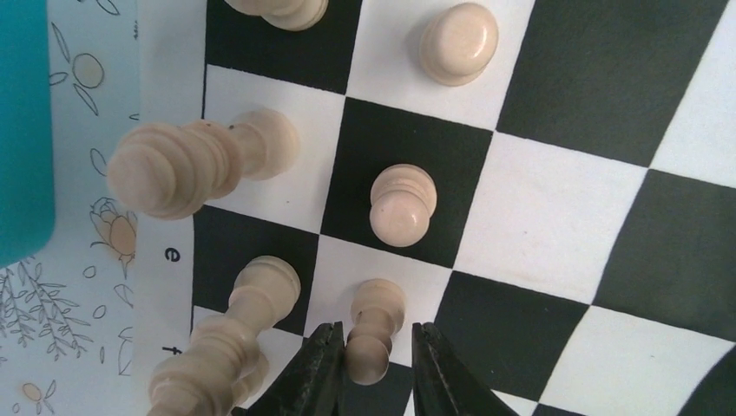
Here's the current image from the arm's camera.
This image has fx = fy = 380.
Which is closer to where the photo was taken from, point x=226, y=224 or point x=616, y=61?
point x=616, y=61
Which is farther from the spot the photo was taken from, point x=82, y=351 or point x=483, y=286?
point x=82, y=351
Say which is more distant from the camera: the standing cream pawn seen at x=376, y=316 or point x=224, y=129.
the standing cream pawn seen at x=376, y=316
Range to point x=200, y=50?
roughly 9.4 cm
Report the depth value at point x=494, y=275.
roughly 10.1 cm
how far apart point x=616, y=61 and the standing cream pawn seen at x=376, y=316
roughly 8.1 cm
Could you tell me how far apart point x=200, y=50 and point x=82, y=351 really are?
roughly 11.9 cm
